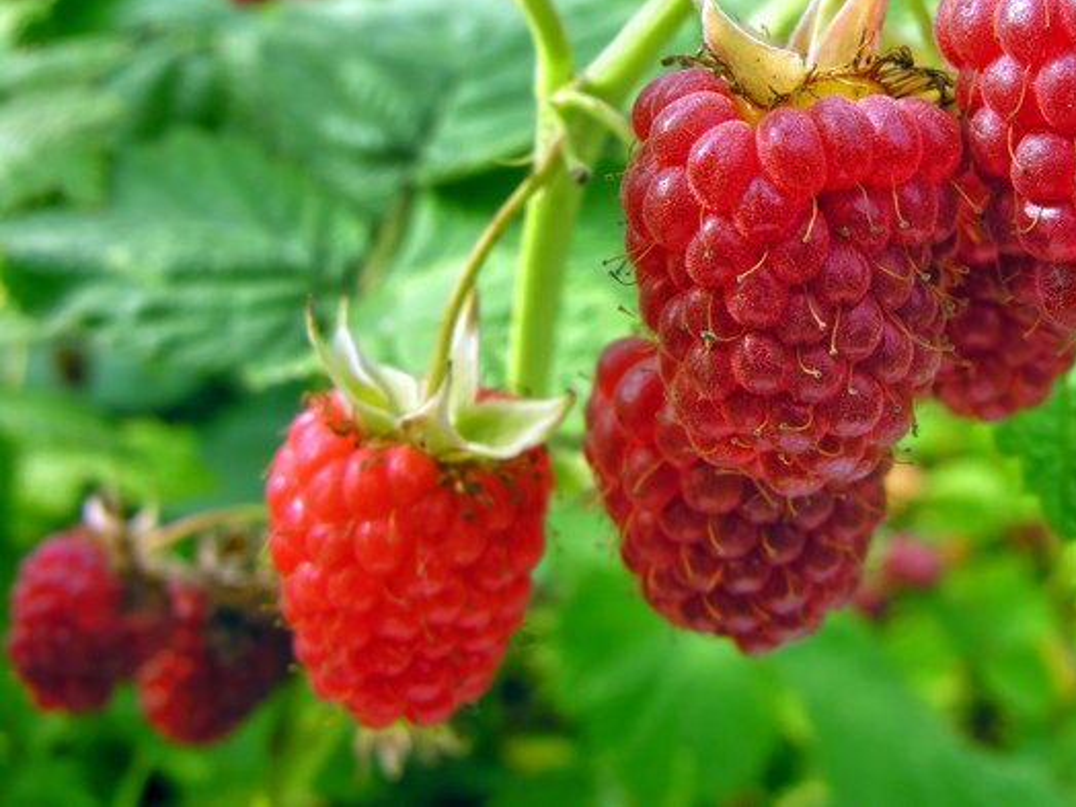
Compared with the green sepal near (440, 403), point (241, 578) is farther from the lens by 4.5 cm.
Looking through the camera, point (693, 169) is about 11.5 cm away.
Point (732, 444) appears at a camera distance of 11.8 cm.
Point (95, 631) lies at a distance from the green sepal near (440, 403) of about 5.6 cm.
